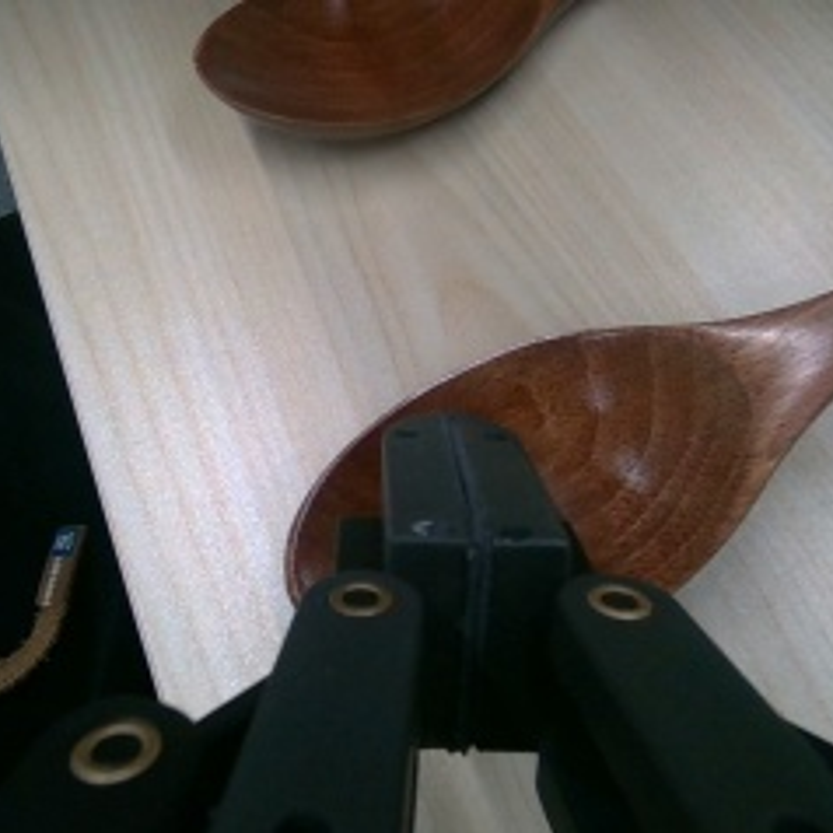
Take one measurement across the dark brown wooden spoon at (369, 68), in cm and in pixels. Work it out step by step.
Real size ≈ 5.6 cm
Endpoints: (197, 68), (509, 68)
Size in the image = 509 − 197 = 312 px
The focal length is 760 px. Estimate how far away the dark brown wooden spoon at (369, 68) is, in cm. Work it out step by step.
Distance = focal length × real size / size in the image = 760 × 5.6 / 312 = 13.6 cm
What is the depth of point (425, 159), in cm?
14.4
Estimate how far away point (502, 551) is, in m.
0.069
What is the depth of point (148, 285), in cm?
14.1
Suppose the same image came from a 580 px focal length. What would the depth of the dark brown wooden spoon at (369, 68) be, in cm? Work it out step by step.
Distance = focal length × real size / size in the image = 580 × 5.6 / 312 = 10.4 cm
